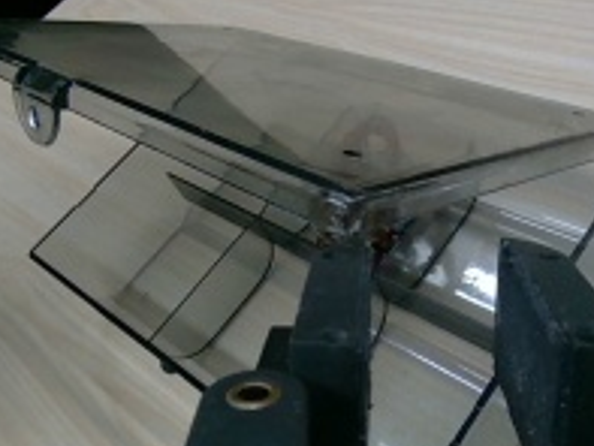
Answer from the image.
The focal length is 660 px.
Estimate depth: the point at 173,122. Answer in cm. The camera is 14 centimeters from the point at 173,122.
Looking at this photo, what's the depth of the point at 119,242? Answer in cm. Its depth is about 28 centimeters.
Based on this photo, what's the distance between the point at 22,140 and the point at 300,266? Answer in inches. ~9 inches
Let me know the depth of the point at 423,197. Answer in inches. I'd estimate 4 inches.
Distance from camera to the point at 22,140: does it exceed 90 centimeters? no
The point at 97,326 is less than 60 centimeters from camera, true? yes
